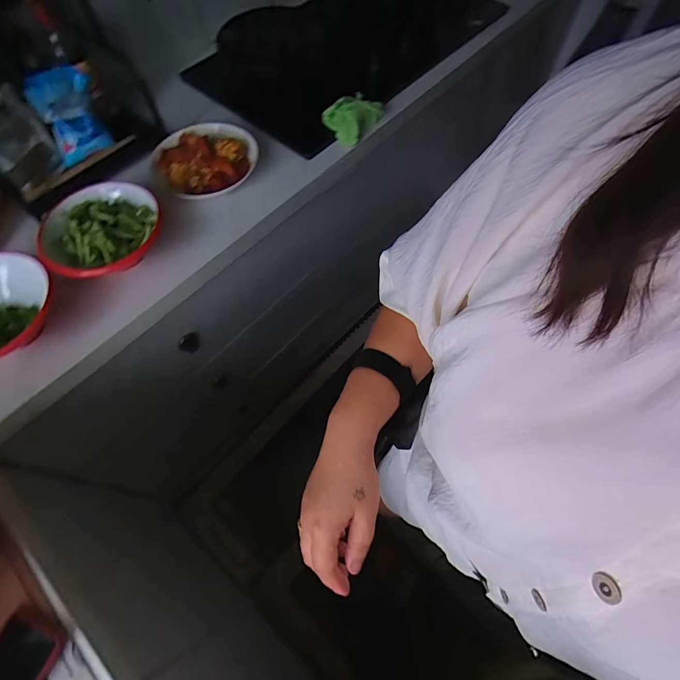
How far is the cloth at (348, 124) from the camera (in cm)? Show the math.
Edge pixels: (381, 102), (339, 143)
Real size ~ 12.1 cm
Apparent size = sqrt((381 - 339)**2 + (143 - 102)**2) = 59 px
Focal length ~ 400 px
Distance from the camera = focal length * real size / apparent size = 400 * 12.1 / 59 = 82.0 cm
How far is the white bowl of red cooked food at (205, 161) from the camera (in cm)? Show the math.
Edge pixels: (151, 161), (258, 161)
Real size ~ 20.9 cm
Apparent size = 258 - 151 = 107 px
Distance from the camera = focal length * real size / apparent size = 400 * 20.9 / 107 = 78.1 cm
